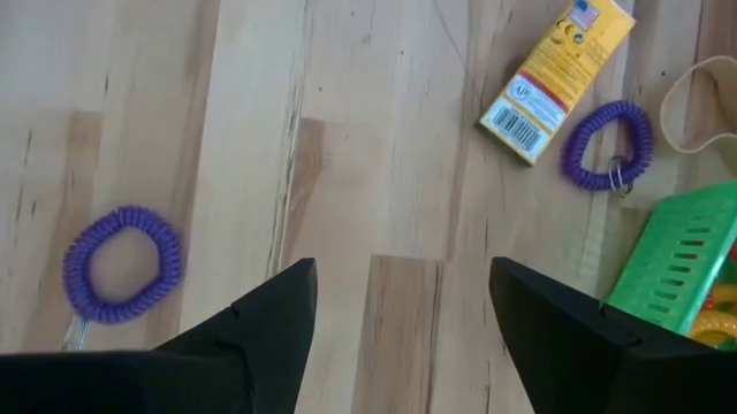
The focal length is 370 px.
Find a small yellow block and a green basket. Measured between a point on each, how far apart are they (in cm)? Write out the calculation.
Small yellow block: at (556, 69), depth ≈ 18.9 cm
Green basket: at (686, 259), depth ≈ 17.3 cm
Gap in the image plane ≈ 10.9 cm
Depth gap = 18.9 − 17.3 = 1.6 cm
Distance = √(gap in the image plane² + depth gap²) = √(10.9² + 1.6²) = 11.0 cm
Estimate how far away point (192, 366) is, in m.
0.04
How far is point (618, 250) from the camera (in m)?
0.21
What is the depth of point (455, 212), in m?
0.20
